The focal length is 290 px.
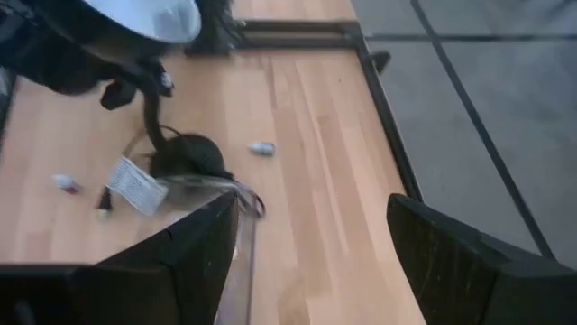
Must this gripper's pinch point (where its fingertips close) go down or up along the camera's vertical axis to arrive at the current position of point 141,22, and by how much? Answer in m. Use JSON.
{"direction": "up", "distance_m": 0.151}

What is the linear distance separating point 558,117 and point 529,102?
21.1 cm

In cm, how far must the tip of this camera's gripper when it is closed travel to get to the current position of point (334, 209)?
44.9

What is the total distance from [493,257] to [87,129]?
62.8cm

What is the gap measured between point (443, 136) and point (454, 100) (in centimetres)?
33.4

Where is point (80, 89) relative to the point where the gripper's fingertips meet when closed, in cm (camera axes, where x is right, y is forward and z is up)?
(-21.2, 17.6, 8.9)

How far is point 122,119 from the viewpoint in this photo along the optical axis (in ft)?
1.811

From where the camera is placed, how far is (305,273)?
489 mm

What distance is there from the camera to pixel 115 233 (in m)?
0.466

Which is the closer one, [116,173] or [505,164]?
[116,173]

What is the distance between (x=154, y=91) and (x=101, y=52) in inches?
4.69

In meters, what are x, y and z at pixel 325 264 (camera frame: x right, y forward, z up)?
(0.066, 0.500, -0.174)

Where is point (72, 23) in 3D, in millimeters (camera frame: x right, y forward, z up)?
(-151, 205, 97)

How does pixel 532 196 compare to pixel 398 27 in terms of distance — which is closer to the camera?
pixel 532 196

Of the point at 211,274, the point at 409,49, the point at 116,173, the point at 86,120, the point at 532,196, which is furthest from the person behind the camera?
the point at 409,49

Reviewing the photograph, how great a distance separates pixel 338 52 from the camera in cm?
72.2

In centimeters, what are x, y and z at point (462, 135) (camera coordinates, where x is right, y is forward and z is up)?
(108.5, 179.5, 16.2)

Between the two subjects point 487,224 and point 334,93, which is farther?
point 487,224

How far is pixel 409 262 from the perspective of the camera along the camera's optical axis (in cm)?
9.1

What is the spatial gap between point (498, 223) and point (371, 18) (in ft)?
5.196

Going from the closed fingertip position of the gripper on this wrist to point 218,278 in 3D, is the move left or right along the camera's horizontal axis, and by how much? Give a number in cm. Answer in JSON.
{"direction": "left", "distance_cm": 3.1}

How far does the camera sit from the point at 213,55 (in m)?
0.654

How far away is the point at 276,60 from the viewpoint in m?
0.678

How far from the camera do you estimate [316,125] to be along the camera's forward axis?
2.029 ft

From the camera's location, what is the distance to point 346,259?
510 mm

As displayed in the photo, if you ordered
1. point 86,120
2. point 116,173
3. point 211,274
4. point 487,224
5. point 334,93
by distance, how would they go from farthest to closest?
1. point 487,224
2. point 334,93
3. point 86,120
4. point 116,173
5. point 211,274

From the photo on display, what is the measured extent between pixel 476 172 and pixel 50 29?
6.423ft
